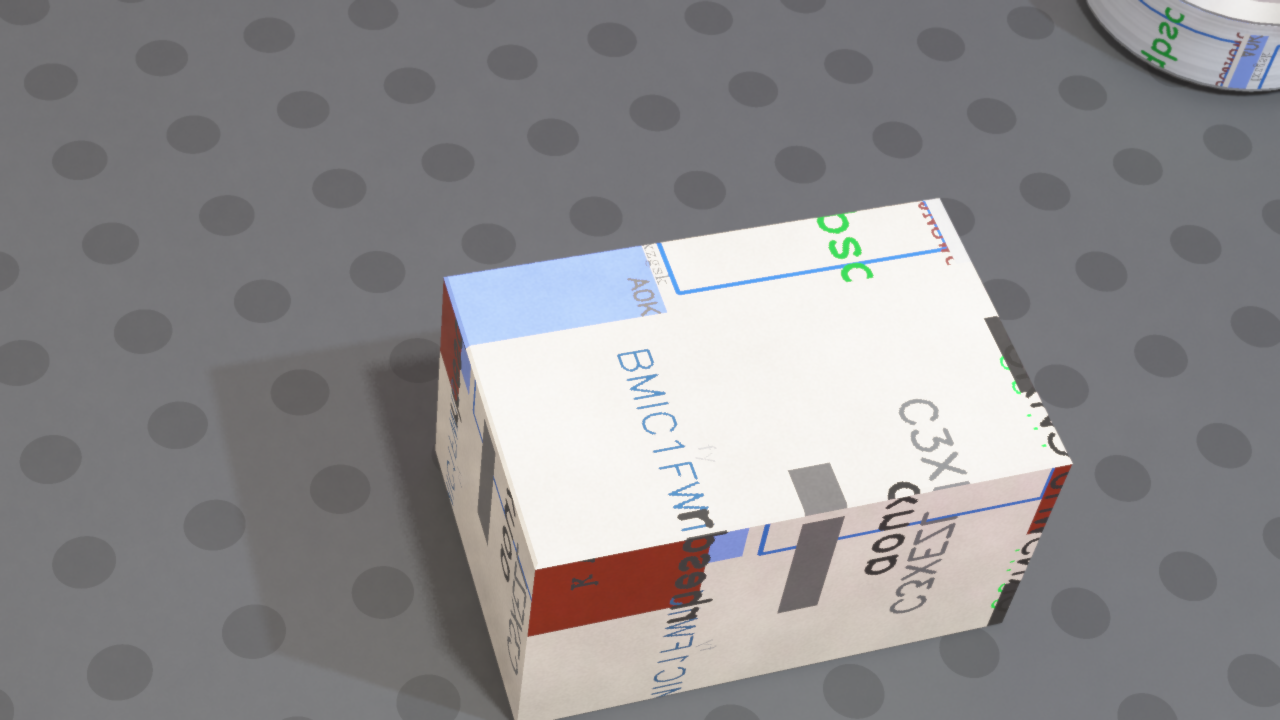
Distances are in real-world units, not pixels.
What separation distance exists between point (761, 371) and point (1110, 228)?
172 mm

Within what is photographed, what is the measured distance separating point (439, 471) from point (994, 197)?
0.182 meters

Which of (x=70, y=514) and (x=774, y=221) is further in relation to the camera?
(x=774, y=221)

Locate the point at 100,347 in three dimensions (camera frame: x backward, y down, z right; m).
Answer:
(-0.544, -0.003, -0.135)

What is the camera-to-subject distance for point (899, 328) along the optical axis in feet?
1.595

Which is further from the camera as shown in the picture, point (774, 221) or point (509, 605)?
point (774, 221)

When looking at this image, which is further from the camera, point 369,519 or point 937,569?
point 369,519

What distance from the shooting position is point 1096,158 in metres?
0.622

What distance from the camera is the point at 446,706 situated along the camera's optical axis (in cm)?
49.2

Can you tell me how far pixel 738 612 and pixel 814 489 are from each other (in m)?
0.038

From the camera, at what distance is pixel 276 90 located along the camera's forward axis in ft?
1.988

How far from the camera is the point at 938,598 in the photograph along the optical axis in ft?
1.641

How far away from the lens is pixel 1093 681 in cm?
51.3

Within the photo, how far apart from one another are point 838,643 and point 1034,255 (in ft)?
0.481

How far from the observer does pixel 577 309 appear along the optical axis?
48.0 centimetres

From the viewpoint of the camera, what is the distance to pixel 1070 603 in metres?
0.526

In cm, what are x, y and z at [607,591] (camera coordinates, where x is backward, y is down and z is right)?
(-45.3, 4.8, -0.7)

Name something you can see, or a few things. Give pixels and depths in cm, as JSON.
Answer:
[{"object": "box", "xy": [737, 455], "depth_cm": 46.0}]
